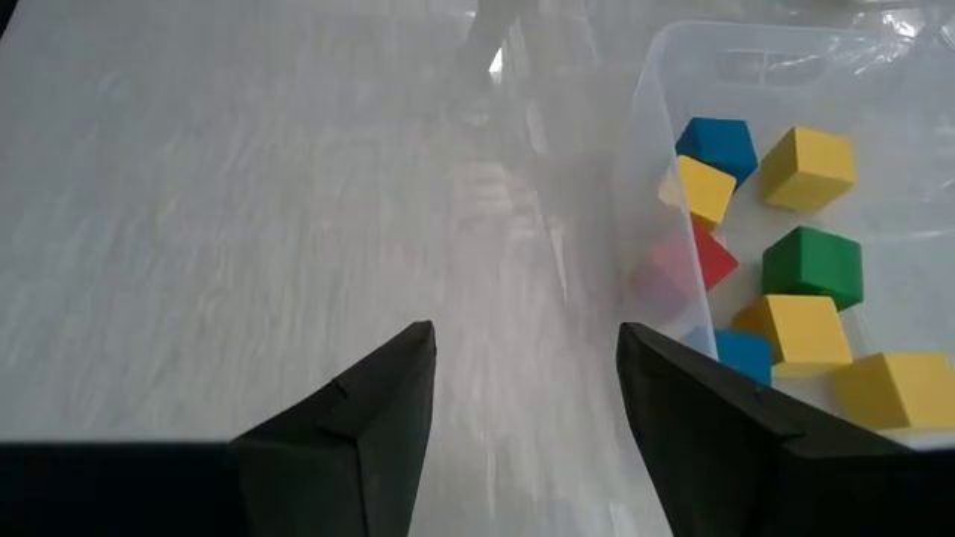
Ranking the objects by how close they appear to the image's bottom edge, closest first, does the green block at (x=813, y=258) rank above the yellow cube at (x=808, y=169)?
Yes
If the gripper was sweeping rightward in the camera view to line up with the yellow cube at (x=808, y=169) and stopped now, which describes its error, stopped short or overshot?
Stopped short
